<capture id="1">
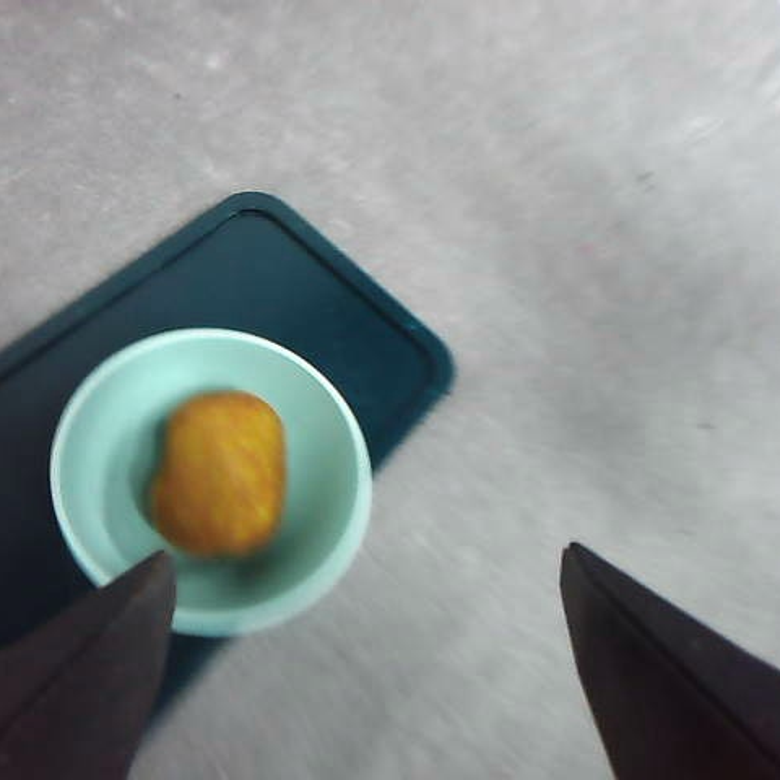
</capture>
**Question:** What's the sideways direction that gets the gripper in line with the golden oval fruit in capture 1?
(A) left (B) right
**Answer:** (A) left

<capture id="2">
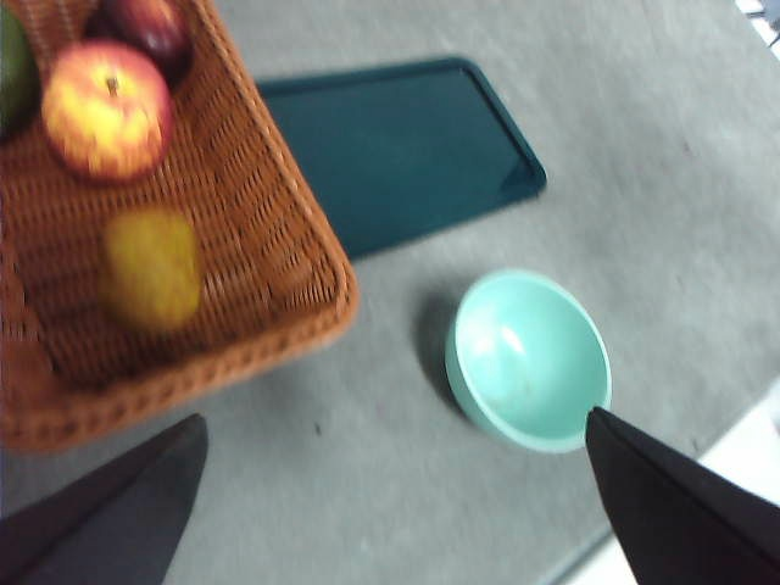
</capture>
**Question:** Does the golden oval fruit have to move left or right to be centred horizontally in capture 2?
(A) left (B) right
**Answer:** (B) right

